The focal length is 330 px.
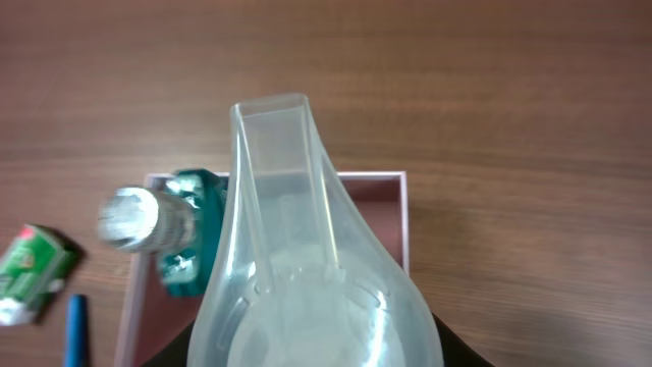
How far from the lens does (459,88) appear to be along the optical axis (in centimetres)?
32.5

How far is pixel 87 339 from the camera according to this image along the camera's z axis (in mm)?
325

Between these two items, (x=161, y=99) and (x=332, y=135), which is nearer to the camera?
(x=332, y=135)

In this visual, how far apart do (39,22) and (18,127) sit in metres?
0.160

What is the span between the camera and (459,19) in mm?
345

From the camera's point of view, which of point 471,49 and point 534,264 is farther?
point 471,49

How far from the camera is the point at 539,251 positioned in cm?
27.6

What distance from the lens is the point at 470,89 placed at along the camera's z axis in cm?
32.4

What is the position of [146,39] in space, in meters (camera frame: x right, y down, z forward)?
(-0.224, -0.182, 0.416)

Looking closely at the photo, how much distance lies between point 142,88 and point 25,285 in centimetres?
24.0

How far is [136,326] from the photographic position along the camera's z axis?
0.232 m

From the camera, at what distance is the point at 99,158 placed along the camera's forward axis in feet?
1.248

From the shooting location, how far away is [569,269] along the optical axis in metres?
0.269

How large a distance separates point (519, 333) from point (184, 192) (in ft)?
0.900

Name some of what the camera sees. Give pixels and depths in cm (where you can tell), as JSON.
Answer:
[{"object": "bottle", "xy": [153, 229], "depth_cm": 14.9}, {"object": "clear plastic blister pack", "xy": [305, 254]}]

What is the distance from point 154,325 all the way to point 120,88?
0.298 m

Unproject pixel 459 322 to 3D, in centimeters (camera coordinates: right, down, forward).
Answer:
(11.4, 11.6, 27.3)

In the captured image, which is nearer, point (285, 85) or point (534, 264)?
point (534, 264)
